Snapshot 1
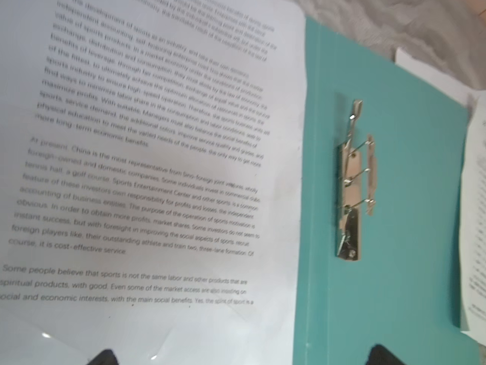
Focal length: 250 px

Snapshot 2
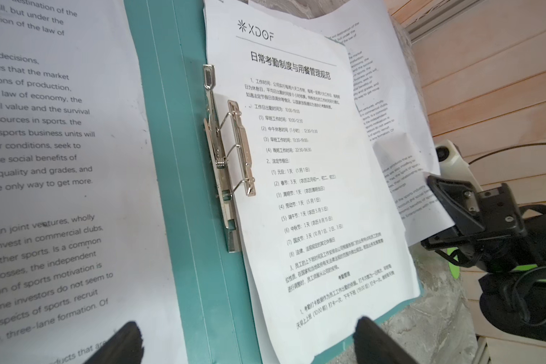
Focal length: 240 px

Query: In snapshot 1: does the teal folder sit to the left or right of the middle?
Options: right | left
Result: right
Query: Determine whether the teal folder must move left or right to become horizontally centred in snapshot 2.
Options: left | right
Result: right
